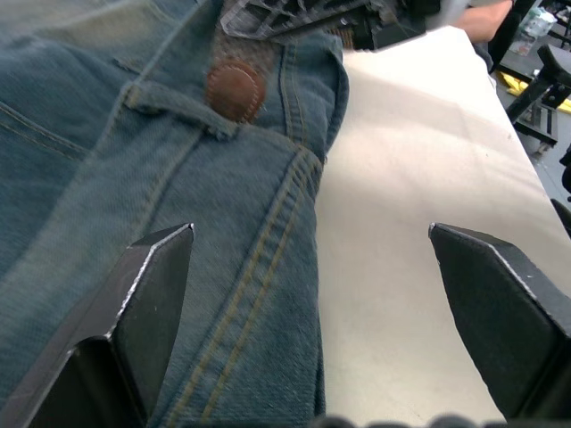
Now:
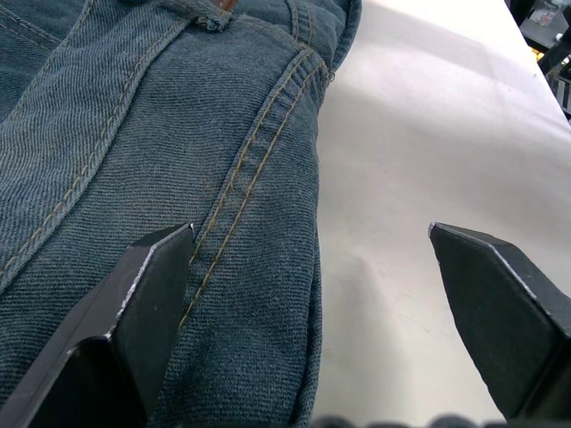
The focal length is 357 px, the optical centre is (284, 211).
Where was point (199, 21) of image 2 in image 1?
[209, 131]
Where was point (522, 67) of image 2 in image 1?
[497, 127]
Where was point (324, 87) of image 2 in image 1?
[318, 179]
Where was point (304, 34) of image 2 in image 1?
[298, 131]
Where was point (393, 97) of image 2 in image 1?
[379, 173]
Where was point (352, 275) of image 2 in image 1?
[349, 364]
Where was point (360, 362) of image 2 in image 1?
out of view
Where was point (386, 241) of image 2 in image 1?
[378, 326]
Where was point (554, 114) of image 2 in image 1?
[528, 174]
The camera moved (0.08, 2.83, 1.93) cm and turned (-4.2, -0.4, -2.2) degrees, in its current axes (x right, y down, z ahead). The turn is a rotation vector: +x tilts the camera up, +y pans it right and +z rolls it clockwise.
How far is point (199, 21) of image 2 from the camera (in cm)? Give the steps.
Same point in image 1: (209, 131)
Lens distortion: small
Without the rotation = (209, 131) rotated by (4.2, 0.4, 2.2) degrees = (214, 100)
Parallax in y = 100 − 21 = 79 px
Pixels from centre = 100 − 211 = -111 px
Depth = (focal length × move down − pixels from centre × move ahead) ÷ parallax = (357 × 2.83 − (-111) × 1.93) ÷ 79 = (1010.31 − (-214.23)) ÷ 79 = 1224.54 ÷ 79 = 15.5 cm
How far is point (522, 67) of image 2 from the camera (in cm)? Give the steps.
Same point in image 1: (497, 127)
Lens distortion: small
Without the rotation = (497, 127) rotated by (4.2, 0.4, 2.2) degrees = (508, 107)
Parallax in y = 107 − 67 = 40 px
Pixels from centre = 107 − 211 = -104 px
Depth = (focal length × move down − pixels from centre × move ahead) ÷ parallax = (357 × 2.83 − (-104) × 1.93) ÷ 40 = (1010.31 − (-200.72)) ÷ 40 = 1211.03 ÷ 40 = 30.3 cm
